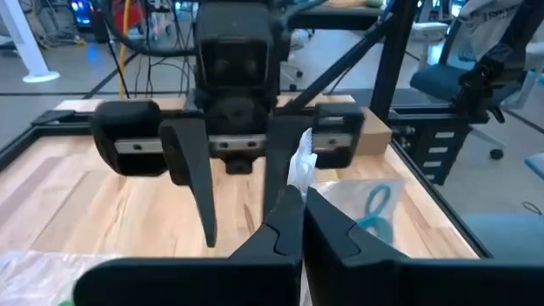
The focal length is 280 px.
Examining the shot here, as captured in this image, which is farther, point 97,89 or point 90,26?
point 90,26

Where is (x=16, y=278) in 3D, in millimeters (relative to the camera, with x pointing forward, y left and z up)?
(329, 297, -146)

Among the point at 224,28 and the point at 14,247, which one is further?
the point at 14,247

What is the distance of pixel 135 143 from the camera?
19.6cm

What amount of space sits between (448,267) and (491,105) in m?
0.811

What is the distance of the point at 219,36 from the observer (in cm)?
16.9

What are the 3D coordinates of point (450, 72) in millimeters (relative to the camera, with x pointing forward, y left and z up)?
(1890, -1215, 548)

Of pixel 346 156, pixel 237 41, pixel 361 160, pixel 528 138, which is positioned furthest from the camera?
pixel 528 138

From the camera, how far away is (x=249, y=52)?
17.7cm

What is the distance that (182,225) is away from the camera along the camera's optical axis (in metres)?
0.401

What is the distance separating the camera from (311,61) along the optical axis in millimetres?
3425

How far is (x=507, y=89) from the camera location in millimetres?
658

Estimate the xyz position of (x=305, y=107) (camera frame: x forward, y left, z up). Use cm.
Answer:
(65.5, -7.7, 10.6)

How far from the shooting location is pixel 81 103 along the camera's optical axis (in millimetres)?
705

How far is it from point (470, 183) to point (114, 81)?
3221 millimetres

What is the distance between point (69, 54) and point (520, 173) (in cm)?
480.1

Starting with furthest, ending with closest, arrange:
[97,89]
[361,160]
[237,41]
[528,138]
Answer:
1. [97,89]
2. [528,138]
3. [361,160]
4. [237,41]

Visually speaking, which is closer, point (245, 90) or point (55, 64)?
point (245, 90)

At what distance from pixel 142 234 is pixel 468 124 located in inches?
28.72

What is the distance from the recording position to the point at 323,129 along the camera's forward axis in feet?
0.668

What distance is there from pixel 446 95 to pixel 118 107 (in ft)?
6.216

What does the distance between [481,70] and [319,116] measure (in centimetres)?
63.6

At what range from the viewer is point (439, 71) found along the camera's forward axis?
189.8cm
